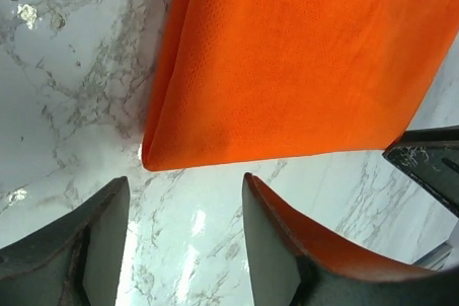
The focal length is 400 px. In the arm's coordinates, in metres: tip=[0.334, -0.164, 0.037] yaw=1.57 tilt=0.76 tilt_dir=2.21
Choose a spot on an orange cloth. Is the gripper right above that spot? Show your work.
Orange cloth: pixel (320, 6)
Spot straight below the gripper: (160, 170)
Offset right in the picture ≈ 0.080 m
Offset up in the picture ≈ 0.057 m
Picture right, in the arm's axes = (cos(yaw), sin(yaw)) = (cos(1.57), sin(1.57)) = (0.001, 1.000)
Picture up, in the arm's axes = (-sin(yaw), cos(yaw)) = (-1.000, 0.001)
Move = offset right * picture right + offset up * picture up = 0.080 * (0.001, 1.000) + 0.057 * (-1.000, 0.001) = (-0.057, 0.080) m
New position = tip + move = (0.334, -0.164) + (-0.057, 0.080) = (0.277, -0.084) m
Length of the move = sqrt((-0.057)^2 + 0.080^2) = 0.098 m
Lined up (within 0.02 m)? 0.098 >= 0.02, so no
